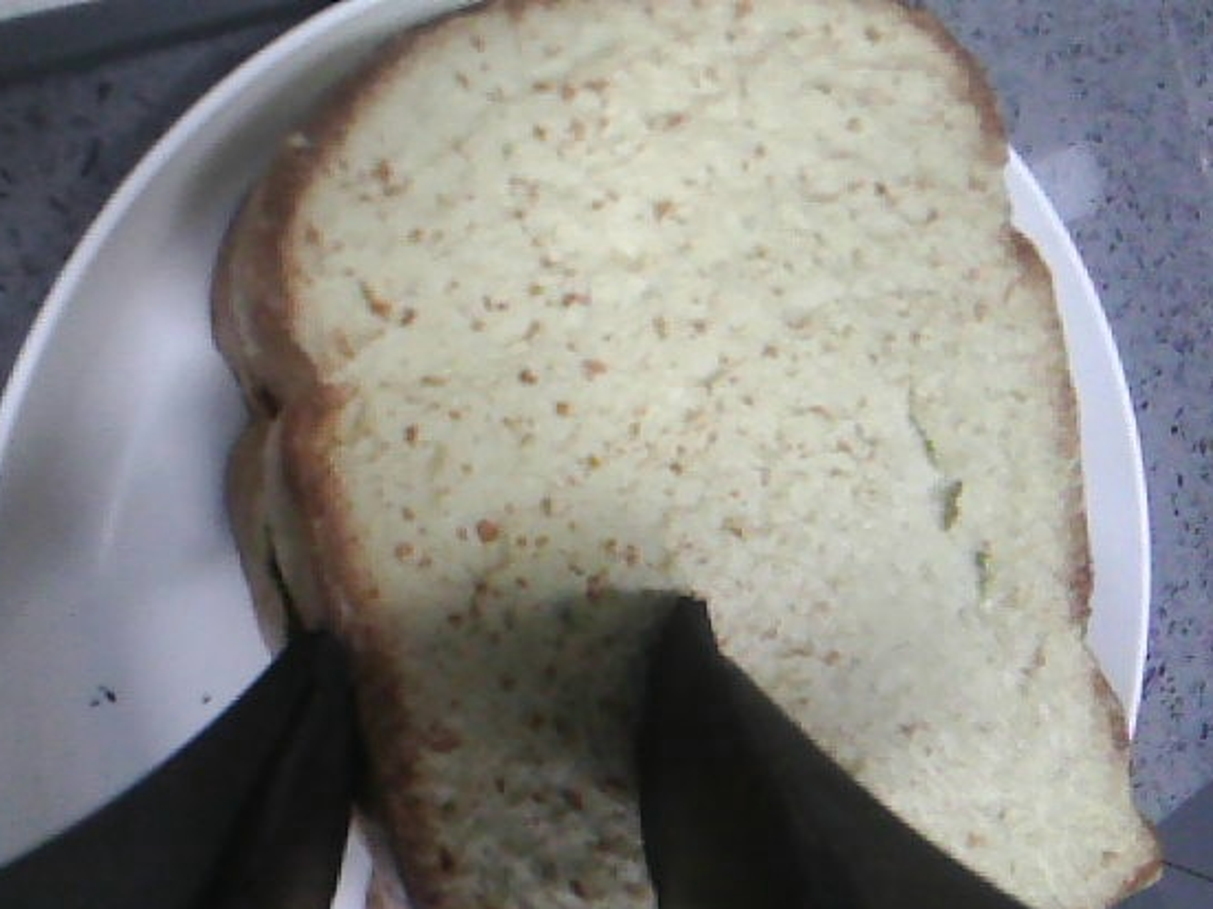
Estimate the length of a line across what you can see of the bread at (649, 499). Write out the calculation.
True size ≈ 11.1 cm
Opposite edges: (257, 604), (1070, 387)
Size in pixels = √((1070 - 257)² + (604 - 387)²) = 841 px
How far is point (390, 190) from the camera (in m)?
0.110
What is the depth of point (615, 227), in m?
0.120
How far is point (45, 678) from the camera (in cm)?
12.3
